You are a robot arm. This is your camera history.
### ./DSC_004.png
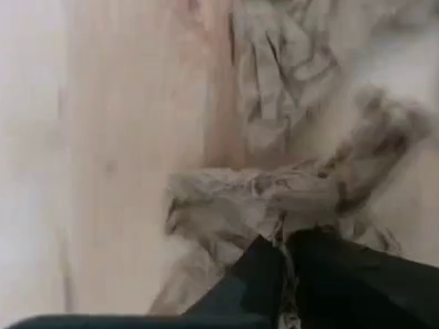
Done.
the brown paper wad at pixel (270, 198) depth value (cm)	10.8
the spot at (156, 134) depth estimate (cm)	11.9
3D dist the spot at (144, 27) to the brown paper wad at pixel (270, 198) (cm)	6.5
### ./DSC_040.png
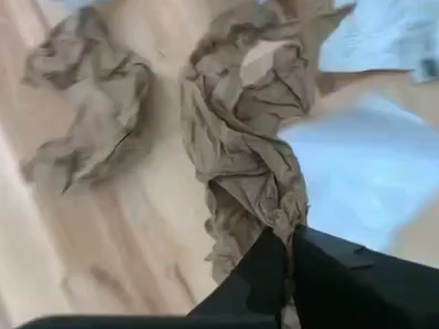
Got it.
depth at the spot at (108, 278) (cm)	20.5
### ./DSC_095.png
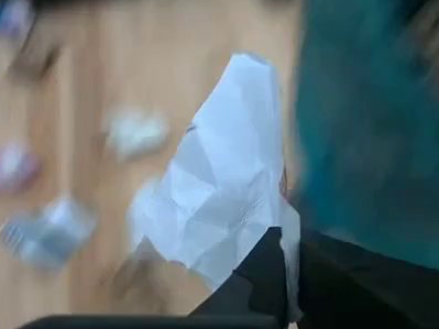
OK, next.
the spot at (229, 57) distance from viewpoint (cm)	49.9
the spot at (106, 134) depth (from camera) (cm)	46.4
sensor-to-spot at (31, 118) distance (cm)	49.4
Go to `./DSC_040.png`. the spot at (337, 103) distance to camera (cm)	16.5
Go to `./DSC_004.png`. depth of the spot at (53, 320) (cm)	3.6
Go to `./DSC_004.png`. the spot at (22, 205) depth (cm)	13.4
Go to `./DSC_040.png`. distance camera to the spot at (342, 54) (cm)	15.9
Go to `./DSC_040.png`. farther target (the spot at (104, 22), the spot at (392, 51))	spot at (104, 22)
